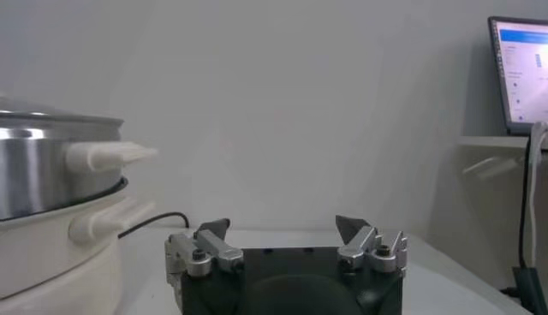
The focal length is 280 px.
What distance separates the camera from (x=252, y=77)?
59.4cm

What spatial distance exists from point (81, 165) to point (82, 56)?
1.519 ft

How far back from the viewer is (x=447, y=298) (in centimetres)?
38.0

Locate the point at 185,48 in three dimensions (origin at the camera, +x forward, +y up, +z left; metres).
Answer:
(0.577, 0.234, 0.186)

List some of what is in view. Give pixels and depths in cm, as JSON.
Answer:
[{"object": "steamer", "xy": [51, 171], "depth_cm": 21.6}]

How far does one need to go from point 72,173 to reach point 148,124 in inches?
14.94

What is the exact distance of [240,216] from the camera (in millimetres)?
618

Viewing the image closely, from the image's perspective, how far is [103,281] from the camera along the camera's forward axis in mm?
280

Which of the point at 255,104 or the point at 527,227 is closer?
the point at 527,227

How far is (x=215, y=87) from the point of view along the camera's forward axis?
589mm

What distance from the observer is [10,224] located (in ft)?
0.637

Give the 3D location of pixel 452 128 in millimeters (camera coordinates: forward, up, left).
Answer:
(651, 78, -411)

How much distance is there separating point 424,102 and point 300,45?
1.010 feet

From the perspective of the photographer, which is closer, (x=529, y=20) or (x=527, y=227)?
(x=527, y=227)

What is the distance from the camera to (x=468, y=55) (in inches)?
25.06

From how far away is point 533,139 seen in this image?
0.422 metres

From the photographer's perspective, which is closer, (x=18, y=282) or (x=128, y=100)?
(x=18, y=282)

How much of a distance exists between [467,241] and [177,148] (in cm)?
72.0
